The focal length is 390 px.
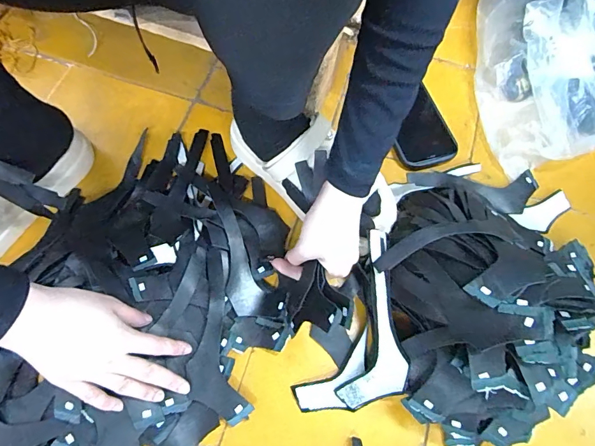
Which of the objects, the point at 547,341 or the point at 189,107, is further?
the point at 189,107

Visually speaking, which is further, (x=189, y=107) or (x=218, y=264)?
(x=189, y=107)

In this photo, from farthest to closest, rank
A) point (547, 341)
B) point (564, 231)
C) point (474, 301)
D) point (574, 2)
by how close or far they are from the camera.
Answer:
point (574, 2)
point (564, 231)
point (474, 301)
point (547, 341)

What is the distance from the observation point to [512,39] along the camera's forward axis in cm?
56.6

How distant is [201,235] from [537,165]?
452mm

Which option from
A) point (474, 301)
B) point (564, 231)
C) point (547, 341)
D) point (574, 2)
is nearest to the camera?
point (547, 341)

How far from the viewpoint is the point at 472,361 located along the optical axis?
346 mm

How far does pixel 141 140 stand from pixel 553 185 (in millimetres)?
553

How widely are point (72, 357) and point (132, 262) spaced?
127mm

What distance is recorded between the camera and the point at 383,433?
0.406m

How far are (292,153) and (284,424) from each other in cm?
28.5

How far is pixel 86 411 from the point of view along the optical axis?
37.7 centimetres

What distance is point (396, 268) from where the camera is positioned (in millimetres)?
418

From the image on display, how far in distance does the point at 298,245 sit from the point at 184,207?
0.572 ft

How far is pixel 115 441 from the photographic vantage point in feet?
1.205

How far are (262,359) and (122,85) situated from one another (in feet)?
1.390

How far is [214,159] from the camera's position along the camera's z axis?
51.5 centimetres

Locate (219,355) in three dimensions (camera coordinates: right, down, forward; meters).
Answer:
(-0.086, 0.144, 0.419)

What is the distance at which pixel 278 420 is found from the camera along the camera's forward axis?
15.83 inches

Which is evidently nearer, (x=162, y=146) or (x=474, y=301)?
(x=474, y=301)

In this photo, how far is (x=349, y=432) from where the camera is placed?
402mm

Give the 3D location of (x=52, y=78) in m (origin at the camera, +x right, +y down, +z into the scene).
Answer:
(-0.371, -0.218, 0.574)

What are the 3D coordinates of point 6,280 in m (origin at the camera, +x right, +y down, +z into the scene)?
(-0.227, 0.045, 0.295)
